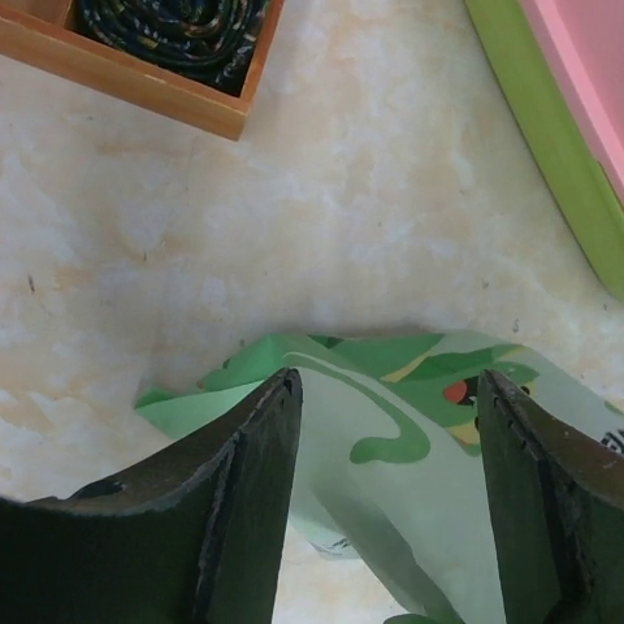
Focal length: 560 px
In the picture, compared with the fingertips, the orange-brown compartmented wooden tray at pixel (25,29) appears higher.
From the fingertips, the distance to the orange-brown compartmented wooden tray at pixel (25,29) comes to 23.5 centimeters.
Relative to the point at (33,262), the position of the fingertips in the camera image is lower.
